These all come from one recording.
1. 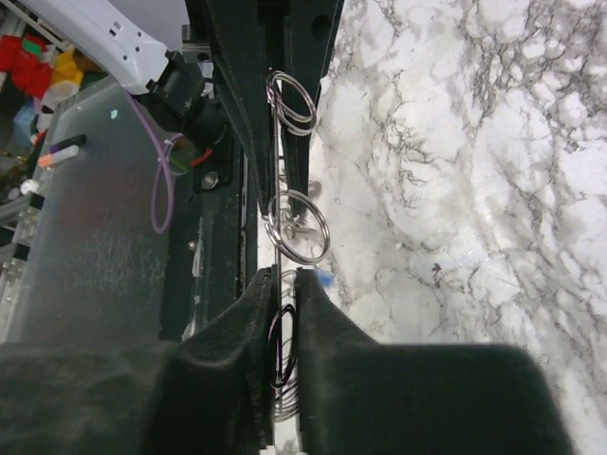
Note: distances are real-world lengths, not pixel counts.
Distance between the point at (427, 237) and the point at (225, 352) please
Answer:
Roughly 13.4 in
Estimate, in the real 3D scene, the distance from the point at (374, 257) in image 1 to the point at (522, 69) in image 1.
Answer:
Roughly 10.3 in
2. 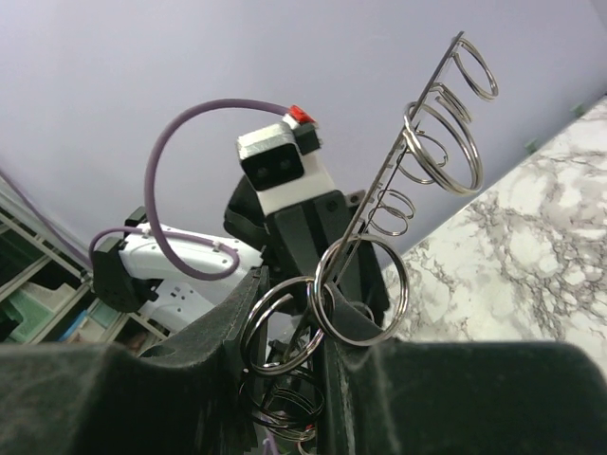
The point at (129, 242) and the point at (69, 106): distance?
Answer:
Roughly 16.4 in
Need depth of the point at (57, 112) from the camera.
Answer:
Roughly 27.4 in
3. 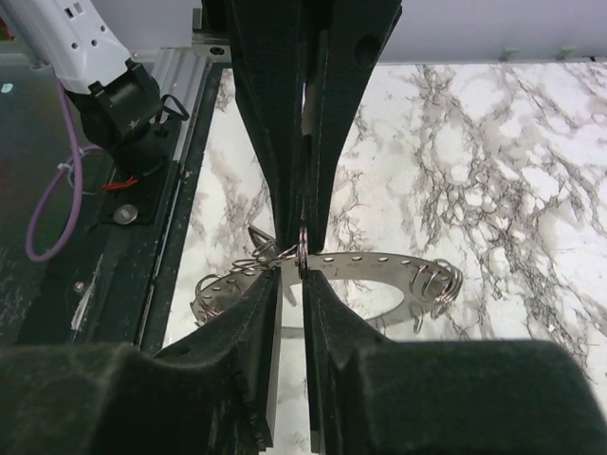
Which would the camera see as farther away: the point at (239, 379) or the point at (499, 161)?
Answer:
The point at (499, 161)
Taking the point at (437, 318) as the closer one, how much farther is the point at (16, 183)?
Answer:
Roughly 4.7 in
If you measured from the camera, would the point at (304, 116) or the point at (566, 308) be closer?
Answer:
The point at (304, 116)
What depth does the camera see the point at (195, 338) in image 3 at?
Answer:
Roughly 3.1 in
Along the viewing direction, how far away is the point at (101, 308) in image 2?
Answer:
Roughly 99.9 in
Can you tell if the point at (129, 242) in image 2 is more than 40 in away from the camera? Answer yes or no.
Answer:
No
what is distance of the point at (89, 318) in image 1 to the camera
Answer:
Roughly 22.5 in
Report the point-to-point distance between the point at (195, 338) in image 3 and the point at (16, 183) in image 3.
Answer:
Roughly 22.6 in
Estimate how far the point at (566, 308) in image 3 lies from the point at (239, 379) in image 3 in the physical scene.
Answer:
Roughly 17.0 in
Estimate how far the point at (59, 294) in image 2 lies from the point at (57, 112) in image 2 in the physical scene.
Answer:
Roughly 84.6 in
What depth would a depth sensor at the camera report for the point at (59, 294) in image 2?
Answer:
Roughly 94.4 in
